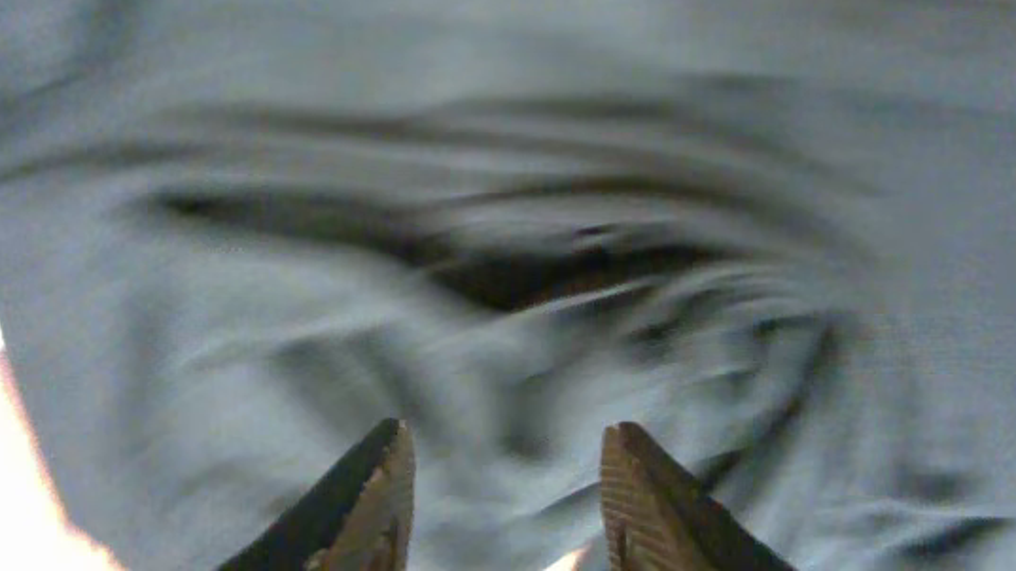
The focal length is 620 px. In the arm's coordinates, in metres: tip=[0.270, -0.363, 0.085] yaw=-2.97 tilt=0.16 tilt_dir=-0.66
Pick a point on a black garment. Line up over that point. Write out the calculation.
Black garment: pixel (513, 167)
Going straight down, the gripper lands at: (541, 249)
Gap right in the picture ≈ -0.008 m
Gap up in the picture ≈ 0.024 m
Picture right, in the arm's axes = (cos(yaw), sin(yaw)) = (cos(-2.97), sin(-2.97)) = (-0.985, -0.171)
Picture up, in the arm's axes = (-sin(yaw), cos(yaw)) = (0.171, -0.985)
Move = gap right × picture right + gap up × picture up = -0.008 × (-0.985, -0.171) + 0.024 × (0.171, -0.985) = (0.012, -0.022) m
New position = tip + move = (0.270, -0.363) + (0.012, -0.022) = (0.282, -0.385) m
Distance to move = √(0.012² + (-0.022)²) = 0.025 m
Already lined up (within 0.02 m)? 0.025 ≥ 0.02, so no
